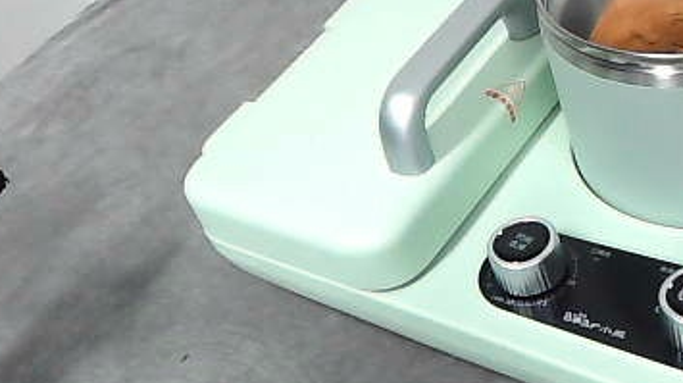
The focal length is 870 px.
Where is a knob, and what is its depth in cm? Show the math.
Pixel: (528, 260)
Opposite edges: (510, 224), (544, 291)
Apparent size = sqrt((544 - 510)**2 + (291 - 224)**2) = 75 px
Actual size ~ 3.6 cm
Distance from the camera = focal length * actual size / apparent size = 870 * 3.6 / 75 = 41.8 cm
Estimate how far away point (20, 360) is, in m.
0.575
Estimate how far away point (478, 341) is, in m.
0.398
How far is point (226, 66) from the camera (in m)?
0.746
